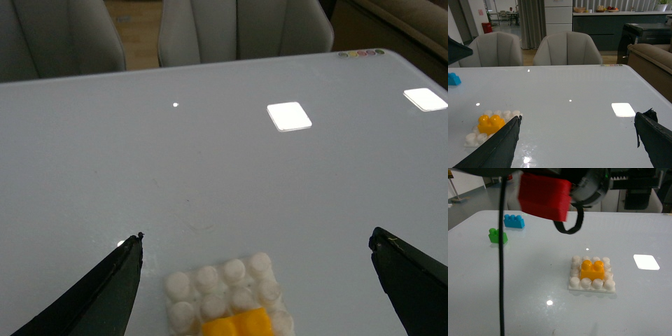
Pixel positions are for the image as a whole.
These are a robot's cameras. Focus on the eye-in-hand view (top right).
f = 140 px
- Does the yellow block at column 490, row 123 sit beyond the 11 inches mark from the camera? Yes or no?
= Yes.
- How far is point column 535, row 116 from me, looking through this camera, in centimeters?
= 47.5
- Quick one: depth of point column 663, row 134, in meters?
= 0.074
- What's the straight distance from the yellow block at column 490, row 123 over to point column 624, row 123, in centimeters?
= 40.1
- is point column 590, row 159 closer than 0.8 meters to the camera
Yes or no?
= Yes.
